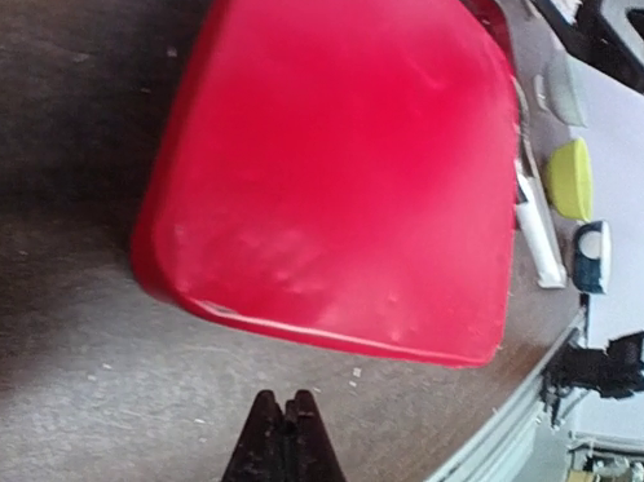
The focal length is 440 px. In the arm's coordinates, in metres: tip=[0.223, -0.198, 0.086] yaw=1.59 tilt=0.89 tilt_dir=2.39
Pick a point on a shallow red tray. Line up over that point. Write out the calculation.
Shallow red tray: at (329, 207)
Spot straight below the gripper: (148, 348)
Error right in the image ≈ 0.028 m
Error up in the image ≈ 0.051 m
Image right, in the arm's axes = (cos(yaw), sin(yaw)) = (cos(1.59), sin(1.59)) = (-0.019, 1.000)
Image up, in the arm's axes = (-sin(yaw), cos(yaw)) = (-1.000, -0.019)
Move = error right × image right + error up × image up = 0.028 × (-0.019, 1.000) + 0.051 × (-1.000, -0.019) = (-0.052, 0.027) m
New position = tip + move = (0.223, -0.198) + (-0.052, 0.027) = (0.171, -0.171) m
Length of the move = √((-0.052)² + 0.027²) = 0.059 m
Lined up before moving (within 0.02 m)? 0.059 ≥ 0.02, so no
